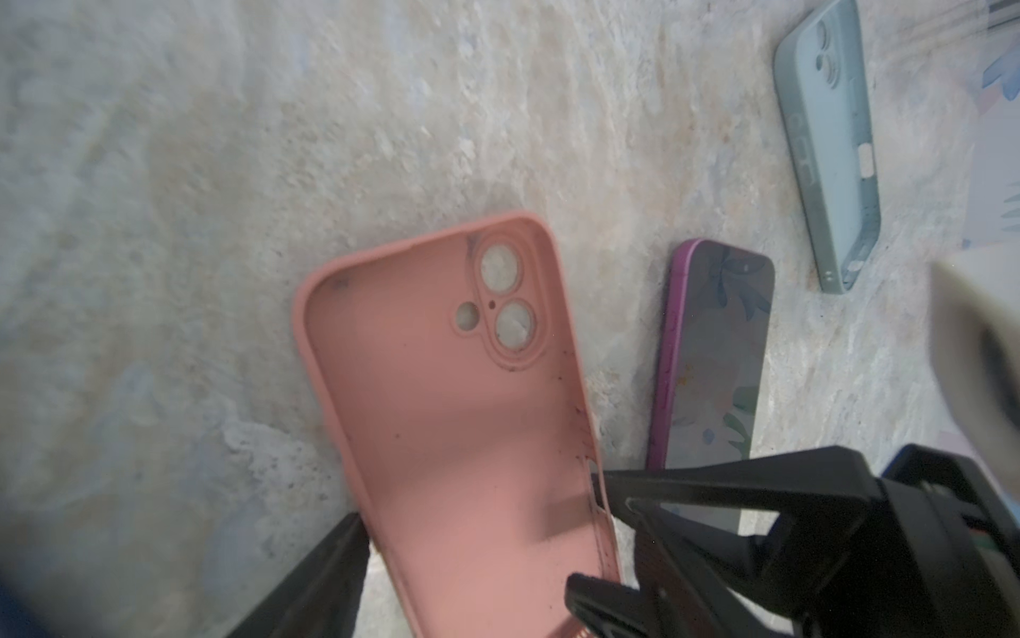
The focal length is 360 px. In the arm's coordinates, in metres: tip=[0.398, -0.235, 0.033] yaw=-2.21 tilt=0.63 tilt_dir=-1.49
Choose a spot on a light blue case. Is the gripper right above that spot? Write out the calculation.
Light blue case: at (819, 58)
Spot straight below the gripper: (466, 496)
Error right in the picture ≈ 0.216 m
Error up in the picture ≈ 0.184 m
Picture right, in the arm's axes = (cos(yaw), sin(yaw)) = (cos(-2.21), sin(-2.21)) = (-0.597, -0.803)
Picture up, in the arm's axes = (-sin(yaw), cos(yaw)) = (0.803, -0.597)
Move = error right × picture right + error up × picture up = 0.216 × (-0.597, -0.803) + 0.184 × (0.803, -0.597) = (0.019, -0.283) m
New position = tip + move = (0.398, -0.235) + (0.019, -0.283) = (0.417, -0.518) m
Distance to move = √(0.019² + (-0.283)²) = 0.284 m
Lined up (within 0.02 m)? 0.284 ≥ 0.02, so no
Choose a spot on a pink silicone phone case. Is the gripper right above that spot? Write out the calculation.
Pink silicone phone case: at (458, 424)
Spot straight below the gripper: (466, 496)
Error right in the picture ≈ -0.003 m
Error up in the picture ≈ 0.023 m
Picture right, in the arm's axes = (cos(yaw), sin(yaw)) = (cos(-2.21), sin(-2.21)) = (-0.597, -0.803)
Picture up, in the arm's axes = (-sin(yaw), cos(yaw)) = (0.803, -0.597)
Move = error right × picture right + error up × picture up = -0.003 × (-0.597, -0.803) + 0.023 × (0.803, -0.597) = (0.020, -0.011) m
New position = tip + move = (0.398, -0.235) + (0.020, -0.011) = (0.418, -0.246) m
Distance to move = √(0.020² + (-0.011)²) = 0.023 m
Lined up (within 0.02 m)? 0.023 ≥ 0.02, so no
